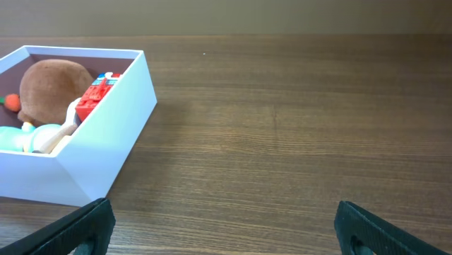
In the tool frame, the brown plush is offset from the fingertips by 215 millimetres to the left, 4 millimetres up and 216 millimetres forward.
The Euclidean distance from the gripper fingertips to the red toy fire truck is 270 millimetres.
